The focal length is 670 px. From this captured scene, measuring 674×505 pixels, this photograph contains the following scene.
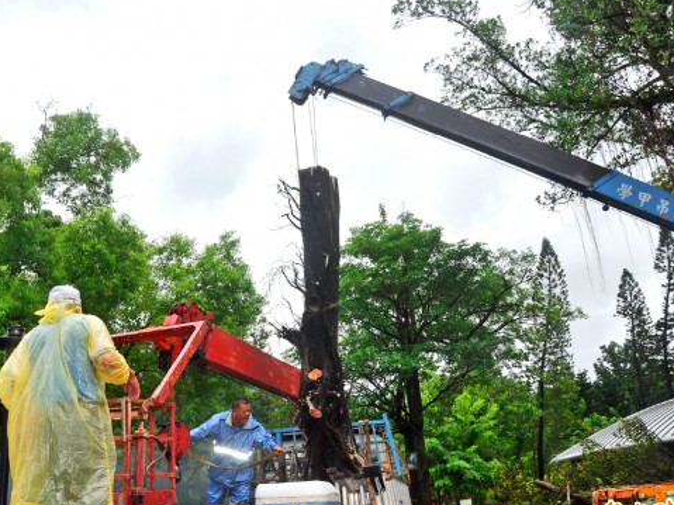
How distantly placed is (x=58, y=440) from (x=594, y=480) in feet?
23.0

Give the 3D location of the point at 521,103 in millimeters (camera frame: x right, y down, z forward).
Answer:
(3021, -2447, 11181)

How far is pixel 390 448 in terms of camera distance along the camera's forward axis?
8.06m

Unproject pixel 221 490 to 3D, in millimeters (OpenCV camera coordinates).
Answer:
(-1156, 2384, 6619)

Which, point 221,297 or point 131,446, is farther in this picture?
point 221,297

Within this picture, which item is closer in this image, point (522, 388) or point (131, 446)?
point (131, 446)

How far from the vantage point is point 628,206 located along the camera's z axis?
23.5 feet

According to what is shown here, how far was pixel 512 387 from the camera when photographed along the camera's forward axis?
17.4 m

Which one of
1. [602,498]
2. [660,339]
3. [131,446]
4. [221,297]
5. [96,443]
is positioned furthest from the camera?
[221,297]

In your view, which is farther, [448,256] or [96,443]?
[448,256]

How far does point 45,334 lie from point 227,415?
324 centimetres

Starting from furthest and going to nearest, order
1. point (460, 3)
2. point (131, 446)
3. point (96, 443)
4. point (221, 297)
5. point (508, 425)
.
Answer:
point (508, 425) > point (221, 297) > point (460, 3) > point (131, 446) > point (96, 443)

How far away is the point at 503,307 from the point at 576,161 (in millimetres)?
9829

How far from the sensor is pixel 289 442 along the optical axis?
27.5 ft

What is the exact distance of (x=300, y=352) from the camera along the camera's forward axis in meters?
6.17

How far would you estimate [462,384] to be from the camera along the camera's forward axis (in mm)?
17229

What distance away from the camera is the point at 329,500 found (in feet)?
13.1

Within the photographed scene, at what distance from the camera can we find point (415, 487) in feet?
52.9

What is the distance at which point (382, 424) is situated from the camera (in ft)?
28.2

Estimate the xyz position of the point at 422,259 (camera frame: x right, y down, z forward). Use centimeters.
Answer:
(211, 18, 1660)

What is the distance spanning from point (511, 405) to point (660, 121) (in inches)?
444

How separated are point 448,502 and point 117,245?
14.6m

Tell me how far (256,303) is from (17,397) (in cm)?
1193
